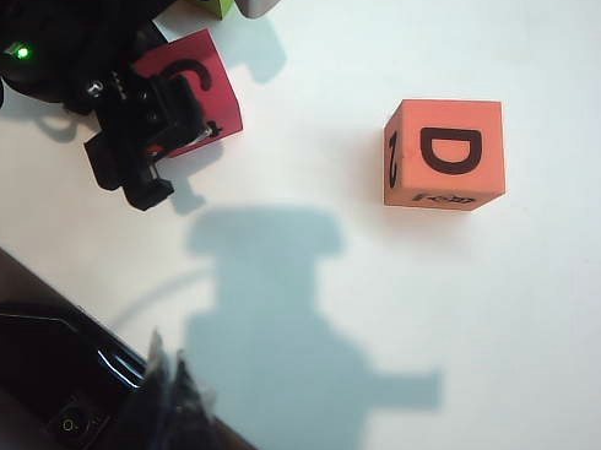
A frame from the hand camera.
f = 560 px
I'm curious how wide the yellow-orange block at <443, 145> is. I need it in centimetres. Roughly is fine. Roughly 6 centimetres.
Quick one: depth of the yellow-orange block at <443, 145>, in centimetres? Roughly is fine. Roughly 29 centimetres.
